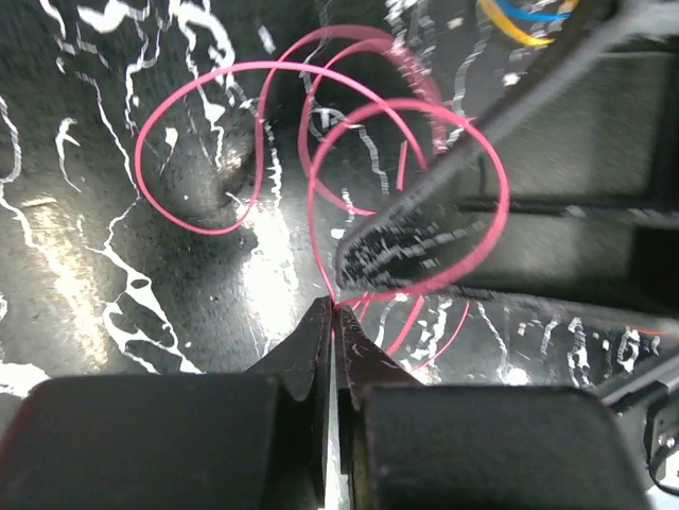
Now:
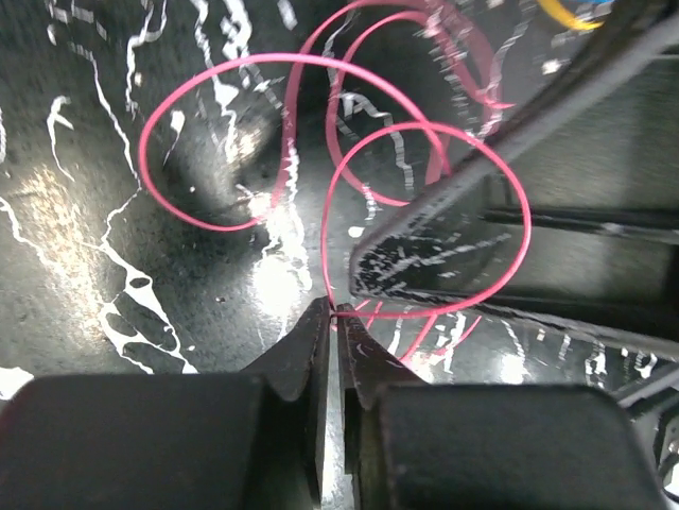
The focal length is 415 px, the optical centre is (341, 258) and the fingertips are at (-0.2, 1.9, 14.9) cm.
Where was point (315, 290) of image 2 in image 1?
[303, 289]
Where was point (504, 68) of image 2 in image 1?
[467, 82]
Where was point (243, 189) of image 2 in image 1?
[232, 196]
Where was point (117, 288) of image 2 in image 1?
[119, 289]
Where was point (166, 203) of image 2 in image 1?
[162, 210]
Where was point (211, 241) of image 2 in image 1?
[204, 244]
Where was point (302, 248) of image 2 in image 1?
[288, 249]
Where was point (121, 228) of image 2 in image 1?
[122, 234]
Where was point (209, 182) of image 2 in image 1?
[201, 190]
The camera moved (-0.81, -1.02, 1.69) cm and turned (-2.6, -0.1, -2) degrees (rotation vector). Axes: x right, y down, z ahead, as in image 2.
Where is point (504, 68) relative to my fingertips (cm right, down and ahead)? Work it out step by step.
Match in image 1: (467, 82)
Lens distortion: small
Without the rotation = (467, 82) rotated by (2.6, 0.1, 2) degrees = (477, 64)
Shift in x = 477 - 504 = -27 px
Pixels from centre = 477 - 341 = 136 px
Depth = (focal length * move right - pixels from centre * move ahead) / shift = (415 * (-0.81) - 136 * 1.69) / (-27) = (-336.15 - 229.84) / (-27) = -565.99 / (-27) = 21.0 cm
Right of the camera ≈ 8.4 cm
Down from the camera ≈ -9.7 cm
From the fingertips = (right, down, depth) - fingertips = (8.4, -9.7, 21.0) - (-0.2, 1.9, 14.9) = (8.6, -11.6, 6.1) cm
Would closing now pinch that exact spot? no
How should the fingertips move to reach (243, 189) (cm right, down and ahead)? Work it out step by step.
Match in image 1: (232, 196)
Lens distortion: small
Without the rotation = (232, 196) rotated by (2.6, 0.1, 2) degrees = (234, 173)
Shift in y = 173 - 189 = -16 px
Pixels from centre = 173 - 258 = -85 px
Depth = (focal length * move down - pixels from centre * move ahead) / shift = (415 * (-1.02) - (-85) * 1.69) / (-16) = (-423.3 - (-143.65)) / (-16) = -279.65 / (-16) = 17.5 cm
Right of the camera = (x - centre x) * depth / focal length = (243 - 341) * 17.5 / 415 = -4.1 cm
Down from the camera = (y - centre y) * depth / focal length = (189 - 258) * 17.5 / 415 = -2.9 cm
From the fingertips = (right, down, depth) - fingertips = (-4.1, -2.9, 17.5) - (-0.2, 1.9, 14.9) = (-3.9, -4.8, 2.6) cm
Would closing now pinch that exact spot? no
